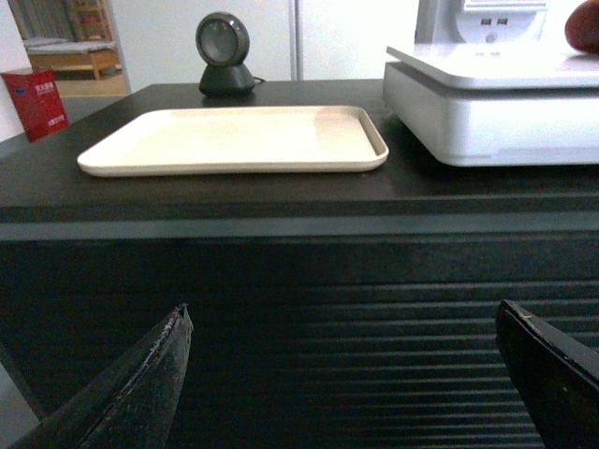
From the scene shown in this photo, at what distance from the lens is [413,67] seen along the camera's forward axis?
0.422 m

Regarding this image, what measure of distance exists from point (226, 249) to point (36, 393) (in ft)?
0.978

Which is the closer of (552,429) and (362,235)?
(552,429)

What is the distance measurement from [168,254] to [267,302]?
0.098 metres

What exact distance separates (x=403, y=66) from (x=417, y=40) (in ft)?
0.786

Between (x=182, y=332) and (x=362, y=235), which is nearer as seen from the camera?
(x=182, y=332)

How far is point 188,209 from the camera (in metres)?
0.315

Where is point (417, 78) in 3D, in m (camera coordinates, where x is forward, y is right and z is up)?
(0.383, 0.111, 0.159)

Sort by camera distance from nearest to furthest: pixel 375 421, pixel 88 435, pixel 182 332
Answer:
pixel 88 435 < pixel 182 332 < pixel 375 421

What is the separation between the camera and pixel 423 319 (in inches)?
14.20

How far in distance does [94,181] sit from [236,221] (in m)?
0.151

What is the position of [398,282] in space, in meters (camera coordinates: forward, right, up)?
(0.341, 0.080, -0.044)

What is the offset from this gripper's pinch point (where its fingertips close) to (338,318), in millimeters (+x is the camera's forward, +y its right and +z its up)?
(258, 19, -59)

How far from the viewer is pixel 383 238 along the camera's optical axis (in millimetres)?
322

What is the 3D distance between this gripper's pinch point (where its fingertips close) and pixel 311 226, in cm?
22.2

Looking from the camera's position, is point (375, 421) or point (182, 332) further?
point (375, 421)

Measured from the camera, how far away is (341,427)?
438mm

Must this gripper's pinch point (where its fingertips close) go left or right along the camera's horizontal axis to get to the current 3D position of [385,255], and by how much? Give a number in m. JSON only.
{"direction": "right", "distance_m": 0.057}

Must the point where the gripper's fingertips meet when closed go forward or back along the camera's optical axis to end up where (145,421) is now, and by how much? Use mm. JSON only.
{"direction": "back", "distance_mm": 23}

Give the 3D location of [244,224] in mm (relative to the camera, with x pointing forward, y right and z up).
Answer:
(321, -55, 7)

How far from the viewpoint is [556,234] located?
319mm

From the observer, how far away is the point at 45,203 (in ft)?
1.046

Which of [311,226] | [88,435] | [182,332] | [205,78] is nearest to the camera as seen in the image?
[88,435]

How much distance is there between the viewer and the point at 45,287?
35.2 cm

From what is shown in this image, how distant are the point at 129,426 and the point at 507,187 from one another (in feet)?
1.069

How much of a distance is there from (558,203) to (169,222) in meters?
0.322

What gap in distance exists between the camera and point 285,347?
0.376m
